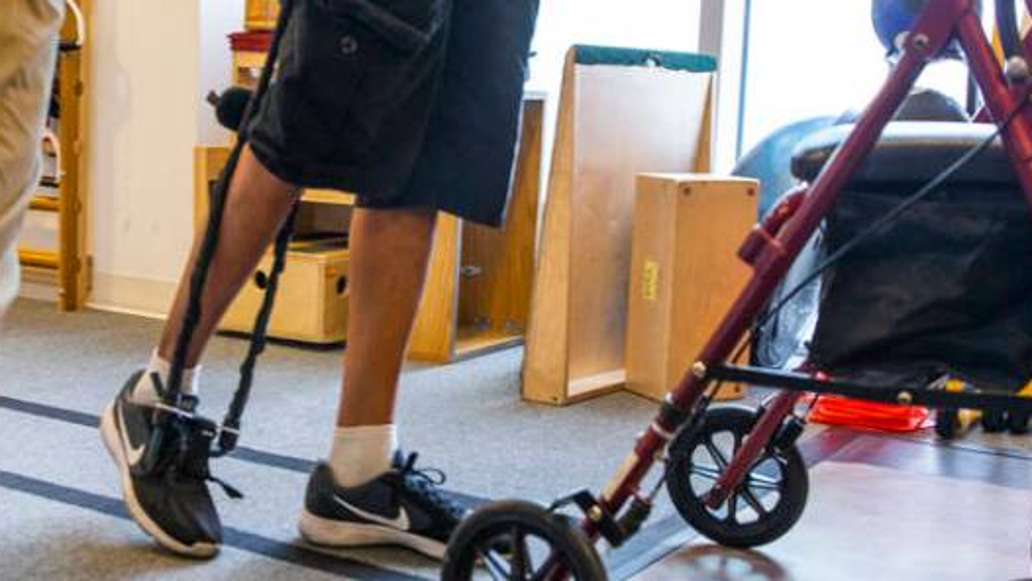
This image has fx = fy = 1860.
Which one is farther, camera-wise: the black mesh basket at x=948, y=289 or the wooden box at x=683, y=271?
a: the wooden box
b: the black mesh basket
a
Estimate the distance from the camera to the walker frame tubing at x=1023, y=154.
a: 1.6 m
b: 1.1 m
a
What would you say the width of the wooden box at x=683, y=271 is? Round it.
0.2 m
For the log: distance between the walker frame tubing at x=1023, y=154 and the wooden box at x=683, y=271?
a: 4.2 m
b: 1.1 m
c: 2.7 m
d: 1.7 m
d
